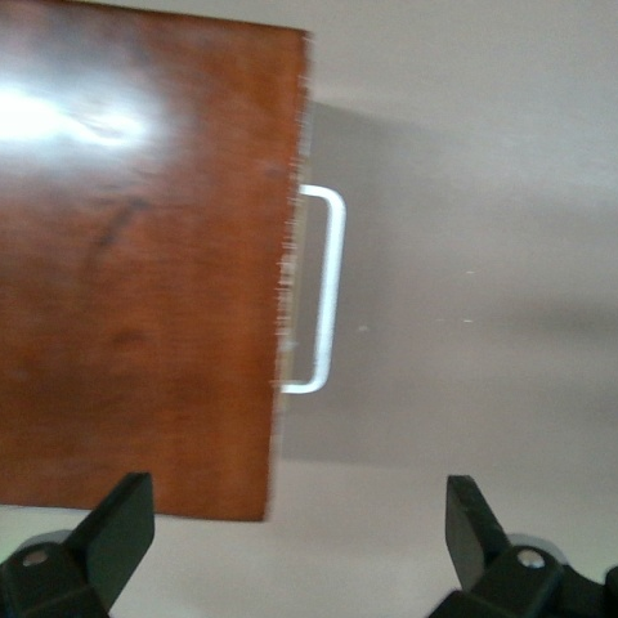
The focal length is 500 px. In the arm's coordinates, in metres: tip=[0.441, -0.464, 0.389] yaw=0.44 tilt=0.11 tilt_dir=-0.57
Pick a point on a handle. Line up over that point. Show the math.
Handle: at (325, 290)
Going straight down, the gripper lands at: (300, 307)
Error right in the image ≈ 0.026 m
Error up in the image ≈ 0.019 m
Image right, in the arm's axes = (cos(yaw), sin(yaw)) = (cos(0.44), sin(0.44)) = (0.905, 0.426)
Image up, in the arm's axes = (-sin(yaw), cos(yaw)) = (-0.426, 0.905)
Move = error right × image right + error up × image up = 0.026 × (0.905, 0.426) + 0.019 × (-0.426, 0.905) = (0.015, 0.028) m
Target = tip + move = (0.441, -0.464) + (0.015, 0.028) = (0.456, -0.436) m
Length of the move = √(0.015² + 0.028²) = 0.032 m
Already lined up (within 0.02 m)? 0.032 ≥ 0.02, so no
